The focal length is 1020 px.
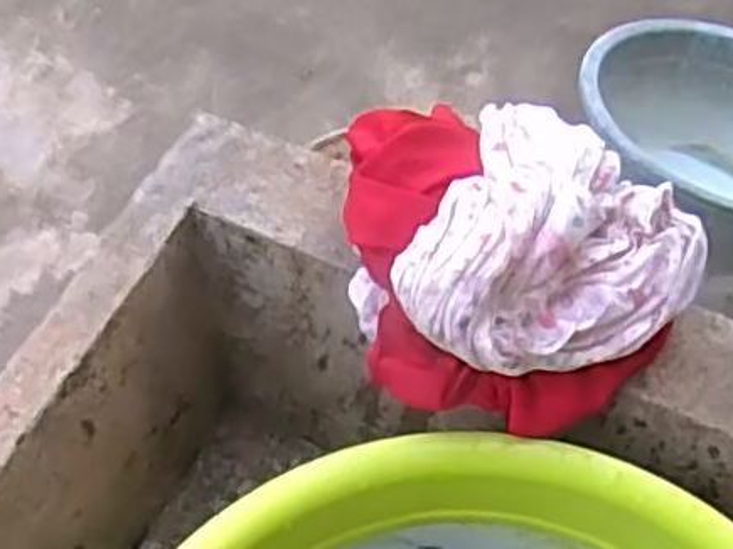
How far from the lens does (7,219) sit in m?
1.82

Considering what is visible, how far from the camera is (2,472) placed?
0.60 meters

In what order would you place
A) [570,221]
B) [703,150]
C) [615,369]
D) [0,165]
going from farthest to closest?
[0,165], [703,150], [615,369], [570,221]

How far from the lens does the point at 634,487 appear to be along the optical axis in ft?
1.98

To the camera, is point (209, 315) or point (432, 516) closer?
point (432, 516)

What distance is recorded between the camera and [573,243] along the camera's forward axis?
54.3 centimetres

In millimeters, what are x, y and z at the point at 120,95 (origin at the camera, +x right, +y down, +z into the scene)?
(-479, -350, 1994)

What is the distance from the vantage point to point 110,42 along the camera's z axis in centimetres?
214.3

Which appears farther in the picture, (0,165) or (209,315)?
(0,165)

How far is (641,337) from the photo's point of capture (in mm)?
584

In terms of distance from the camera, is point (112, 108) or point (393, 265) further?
point (112, 108)

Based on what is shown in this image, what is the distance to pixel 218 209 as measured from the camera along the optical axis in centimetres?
70.4

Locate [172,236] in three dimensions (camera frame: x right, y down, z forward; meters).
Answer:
(-0.132, -0.026, 0.698)

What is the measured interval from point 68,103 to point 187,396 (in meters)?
1.36

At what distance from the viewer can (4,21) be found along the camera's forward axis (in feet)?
7.14

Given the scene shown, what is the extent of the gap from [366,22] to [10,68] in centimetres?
72.7

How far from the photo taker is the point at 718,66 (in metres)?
1.51

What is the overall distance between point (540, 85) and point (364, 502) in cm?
157.3

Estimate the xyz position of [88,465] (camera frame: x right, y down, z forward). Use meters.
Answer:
(-0.186, 0.128, 0.684)

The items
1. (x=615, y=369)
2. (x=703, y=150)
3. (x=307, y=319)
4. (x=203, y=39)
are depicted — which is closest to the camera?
(x=615, y=369)

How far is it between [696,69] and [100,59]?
1197mm

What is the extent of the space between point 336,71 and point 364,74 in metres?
0.06

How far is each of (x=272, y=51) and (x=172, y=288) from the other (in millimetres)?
1399
